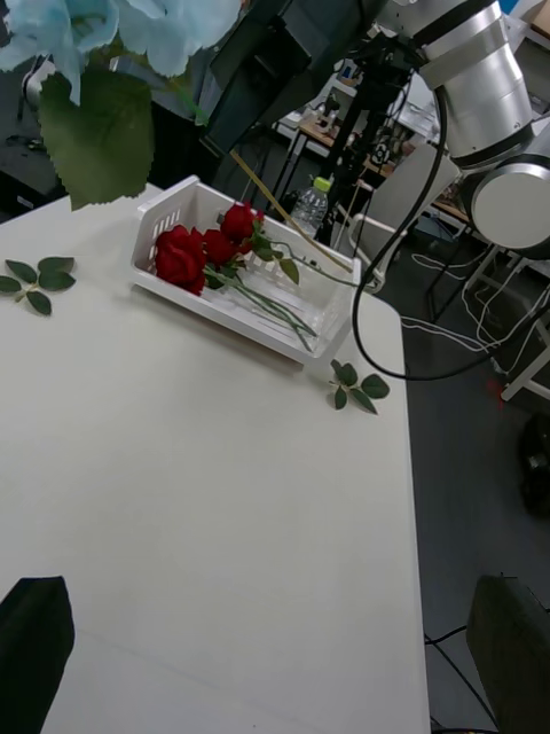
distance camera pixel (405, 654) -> 44.6 centimeters
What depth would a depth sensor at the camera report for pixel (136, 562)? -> 40.7 centimeters
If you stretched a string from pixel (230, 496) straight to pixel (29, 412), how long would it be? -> 23.5 centimeters
